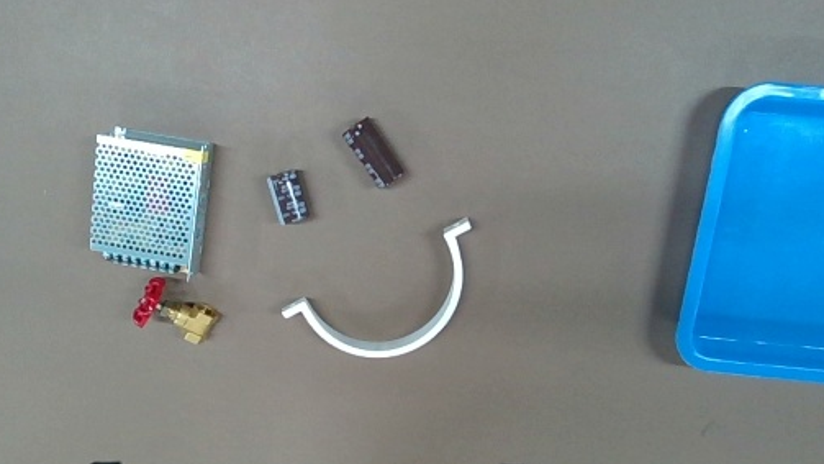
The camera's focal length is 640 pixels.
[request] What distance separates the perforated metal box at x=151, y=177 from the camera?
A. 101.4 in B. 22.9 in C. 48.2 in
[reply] B. 22.9 in
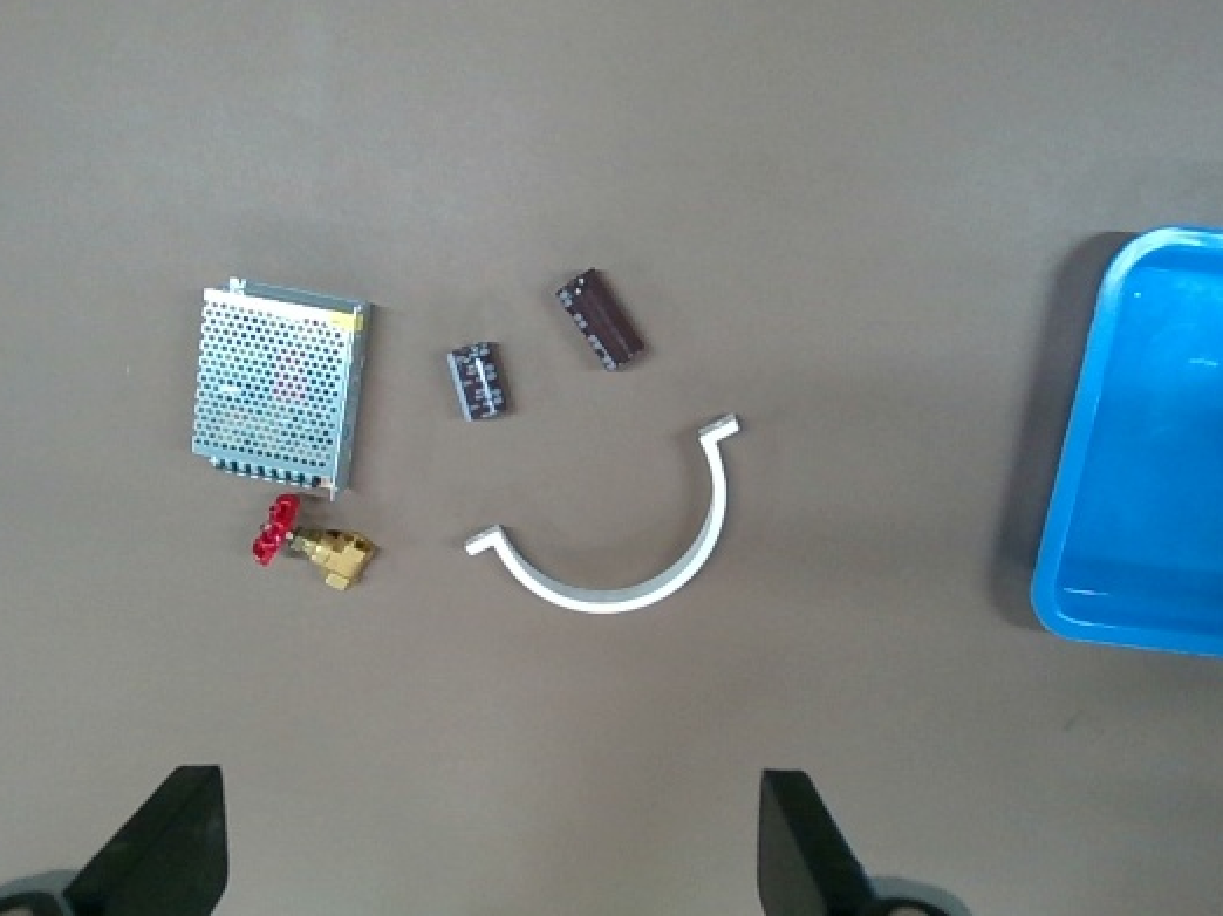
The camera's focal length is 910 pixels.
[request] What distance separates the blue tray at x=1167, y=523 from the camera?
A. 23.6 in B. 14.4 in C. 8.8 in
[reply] A. 23.6 in
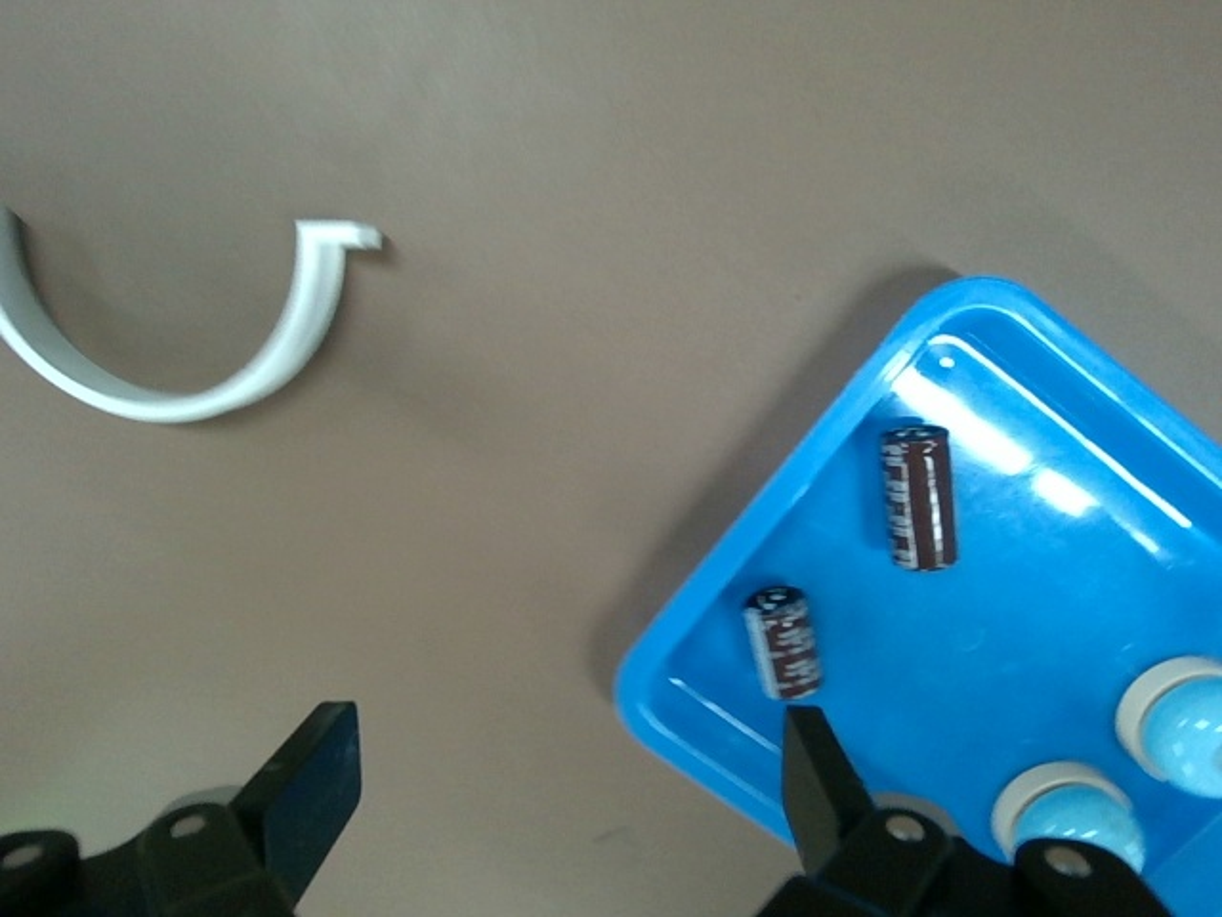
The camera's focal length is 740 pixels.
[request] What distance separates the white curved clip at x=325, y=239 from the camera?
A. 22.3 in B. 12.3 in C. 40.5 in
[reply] B. 12.3 in
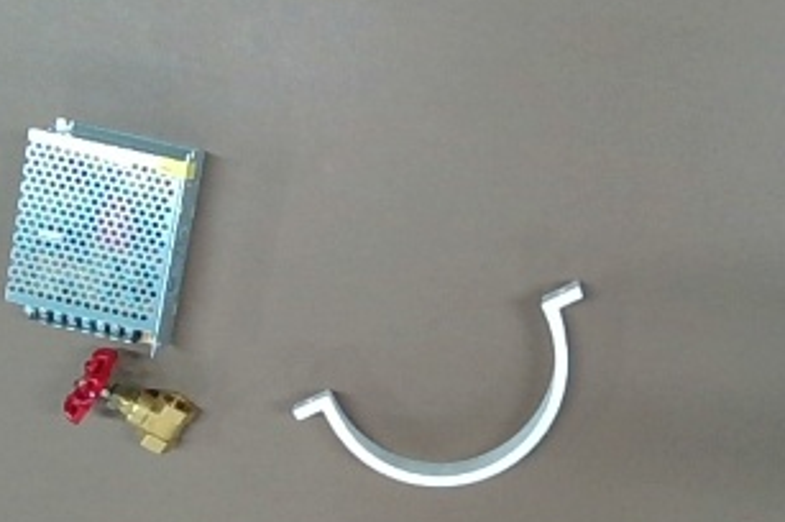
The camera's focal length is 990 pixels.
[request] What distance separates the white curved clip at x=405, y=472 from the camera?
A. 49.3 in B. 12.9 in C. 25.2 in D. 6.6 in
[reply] C. 25.2 in
